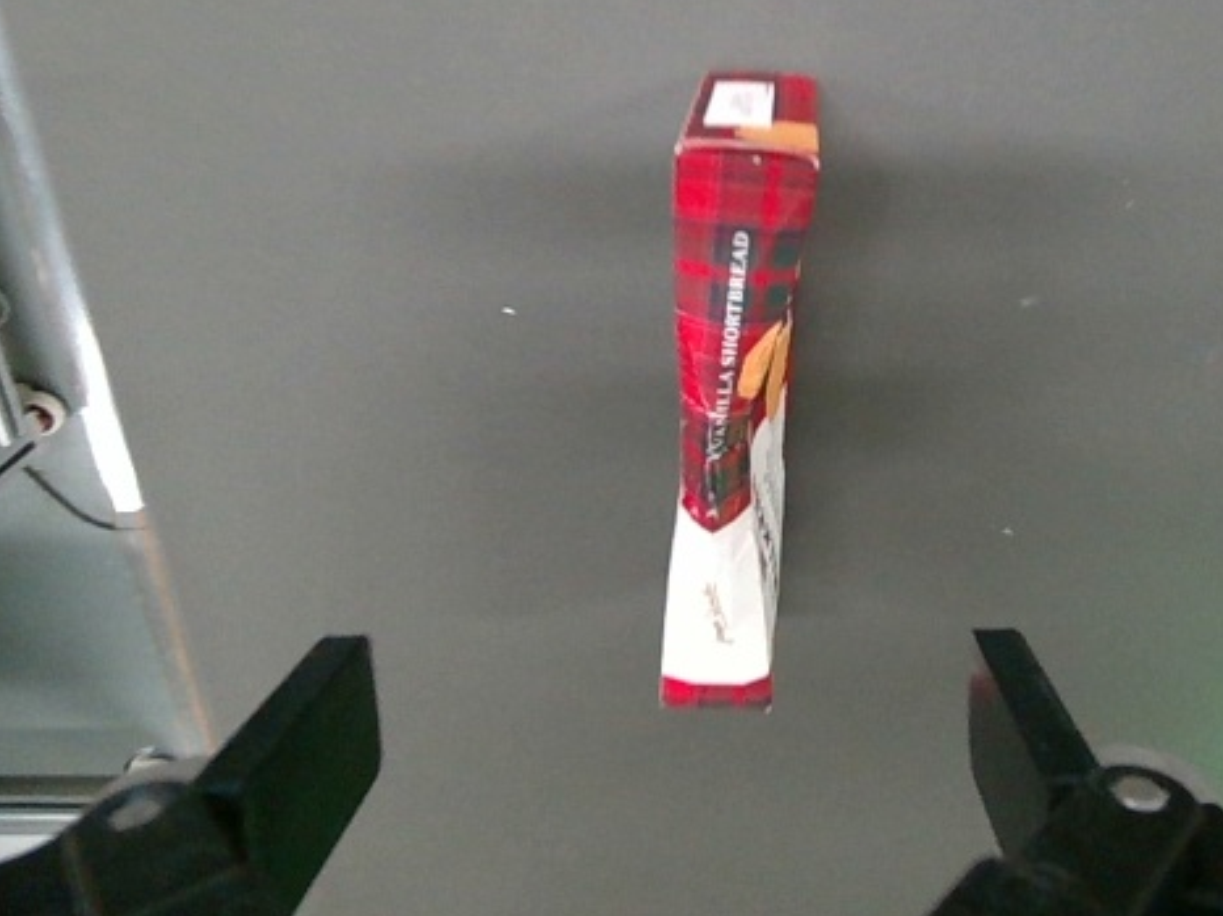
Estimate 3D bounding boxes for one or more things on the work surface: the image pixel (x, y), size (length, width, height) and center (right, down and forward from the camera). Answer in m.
red plaid shortbread box: [746, 166]; [0.213, 0.042, 0.111]; [0.046, -0.028, 0.374] m

